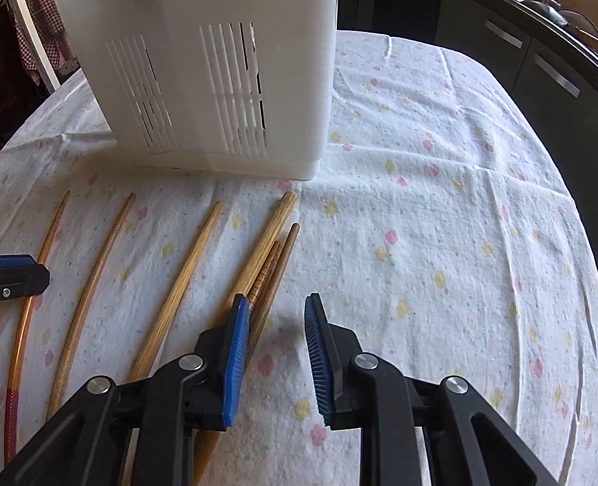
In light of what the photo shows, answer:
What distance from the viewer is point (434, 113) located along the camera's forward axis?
0.725ft

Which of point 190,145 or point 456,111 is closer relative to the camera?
point 190,145

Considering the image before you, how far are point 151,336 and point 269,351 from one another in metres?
0.06

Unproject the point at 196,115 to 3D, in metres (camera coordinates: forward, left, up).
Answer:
(0.141, 0.052, 0.066)

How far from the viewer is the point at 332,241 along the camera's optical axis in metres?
0.16

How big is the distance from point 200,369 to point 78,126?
278mm

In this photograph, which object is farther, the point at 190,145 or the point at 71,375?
the point at 190,145

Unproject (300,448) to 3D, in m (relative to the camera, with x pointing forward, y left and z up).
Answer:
(0.104, -0.002, -0.085)

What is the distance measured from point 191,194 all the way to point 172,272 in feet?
0.17

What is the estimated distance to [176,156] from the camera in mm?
171

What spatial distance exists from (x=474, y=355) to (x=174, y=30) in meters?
0.20

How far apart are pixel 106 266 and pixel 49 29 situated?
4.218ft

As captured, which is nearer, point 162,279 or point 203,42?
point 203,42

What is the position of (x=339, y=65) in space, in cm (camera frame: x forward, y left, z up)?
(26.3, -4.4, 17.6)

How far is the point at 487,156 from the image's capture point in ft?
0.64

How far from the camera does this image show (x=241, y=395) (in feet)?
0.38

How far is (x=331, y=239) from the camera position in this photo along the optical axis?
15.6cm

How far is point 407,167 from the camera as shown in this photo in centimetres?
18.4

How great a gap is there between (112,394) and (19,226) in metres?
0.20

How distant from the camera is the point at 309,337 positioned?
0.361ft

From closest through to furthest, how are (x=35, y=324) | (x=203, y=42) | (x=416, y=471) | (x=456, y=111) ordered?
(x=416, y=471) → (x=203, y=42) → (x=35, y=324) → (x=456, y=111)

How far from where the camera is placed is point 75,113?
235 millimetres

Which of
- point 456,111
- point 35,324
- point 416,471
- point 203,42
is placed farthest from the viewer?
point 456,111
